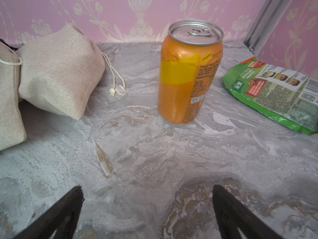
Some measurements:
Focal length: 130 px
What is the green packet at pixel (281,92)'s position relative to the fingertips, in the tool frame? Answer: 218mm to the right, then 24mm up, then 149mm forward.
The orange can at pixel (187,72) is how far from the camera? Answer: Approx. 133mm.
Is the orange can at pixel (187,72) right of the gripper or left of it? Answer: Right.
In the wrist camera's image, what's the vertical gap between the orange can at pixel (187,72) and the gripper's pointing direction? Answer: 65mm up.
